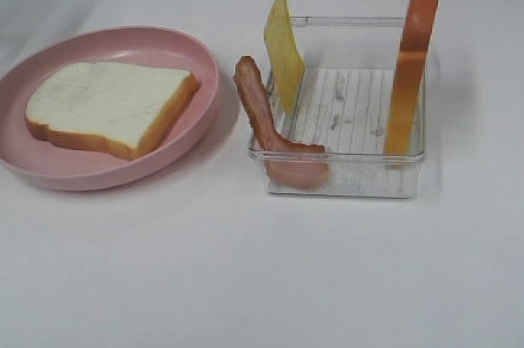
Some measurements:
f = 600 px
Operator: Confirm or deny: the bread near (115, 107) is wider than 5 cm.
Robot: Yes
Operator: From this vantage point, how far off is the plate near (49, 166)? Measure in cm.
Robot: Somewhere near 50.2 cm.
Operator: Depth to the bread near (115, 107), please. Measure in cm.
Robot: 51.5 cm or so.
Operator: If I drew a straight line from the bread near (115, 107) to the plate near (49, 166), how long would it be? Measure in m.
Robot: 0.073 m or so.
